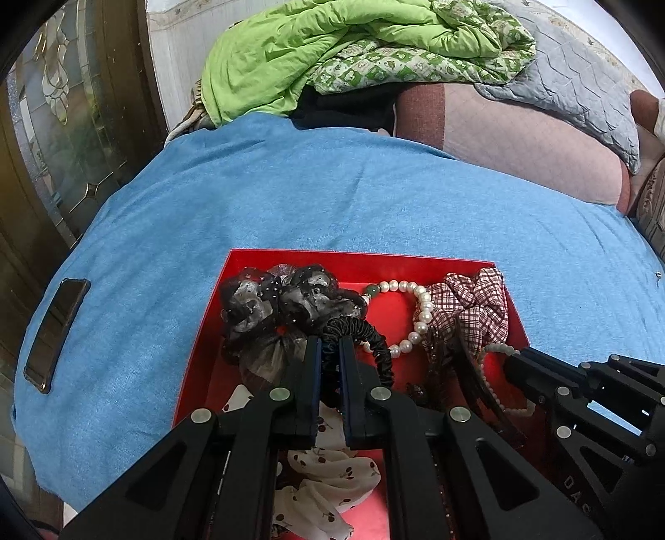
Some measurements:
Does the photo show a red tray?
yes
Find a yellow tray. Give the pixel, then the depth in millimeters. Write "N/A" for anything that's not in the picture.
N/A
I'd like the distance from the camera to the pink cushion at pixel 520,136. Write "N/A" for anything that's not in the picture.
around 386 mm
Locate a grey-black organza scrunchie with one point. Write "N/A" for anything that's not in the picture.
267,299
Give a pixel on the white cherry-print scrunchie, and its distance along the optical axis in millimeters. Write "N/A" for anything that's not in the picture.
327,478, 89 mm
Determine the distance from the spot at 321,214 to the spot at 246,309.
around 176 mm
From where this photo was taken, how far away is the spot at 299,92?
around 478 mm
